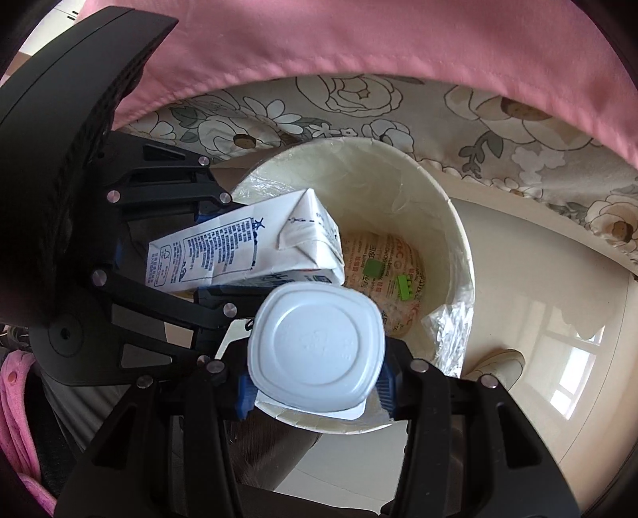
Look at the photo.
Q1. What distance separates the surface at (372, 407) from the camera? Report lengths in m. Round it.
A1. Around 0.17 m

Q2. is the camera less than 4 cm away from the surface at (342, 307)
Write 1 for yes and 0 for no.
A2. 0

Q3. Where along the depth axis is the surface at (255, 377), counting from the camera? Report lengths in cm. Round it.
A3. Around 7 cm

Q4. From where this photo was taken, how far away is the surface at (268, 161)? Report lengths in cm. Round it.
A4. Around 21 cm

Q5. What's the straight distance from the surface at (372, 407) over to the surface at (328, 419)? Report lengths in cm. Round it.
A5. Around 4 cm

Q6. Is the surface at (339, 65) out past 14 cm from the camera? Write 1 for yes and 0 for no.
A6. 0

